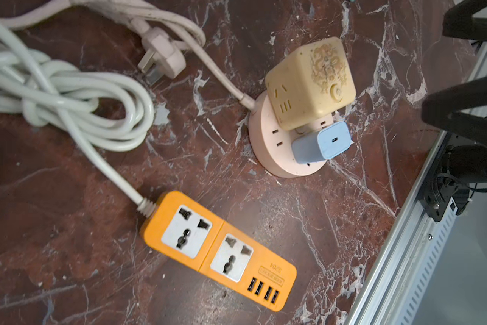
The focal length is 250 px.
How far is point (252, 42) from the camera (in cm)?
28.5
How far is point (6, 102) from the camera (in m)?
0.173
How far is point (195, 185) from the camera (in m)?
0.255
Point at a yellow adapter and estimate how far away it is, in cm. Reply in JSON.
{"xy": [183, 229], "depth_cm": 22.0}
